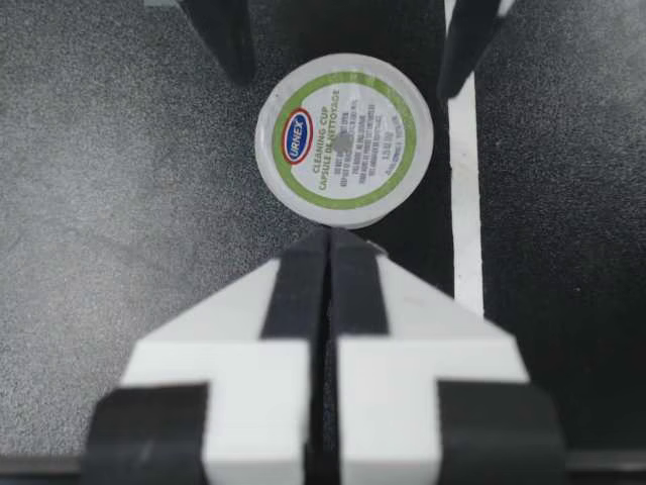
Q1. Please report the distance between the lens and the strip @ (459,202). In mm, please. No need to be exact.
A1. 215 mm

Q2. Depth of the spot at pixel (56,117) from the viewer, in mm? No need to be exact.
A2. 234 mm

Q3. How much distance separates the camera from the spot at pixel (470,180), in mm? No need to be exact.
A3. 217 mm

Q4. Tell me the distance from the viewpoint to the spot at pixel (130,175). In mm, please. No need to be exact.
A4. 226 mm

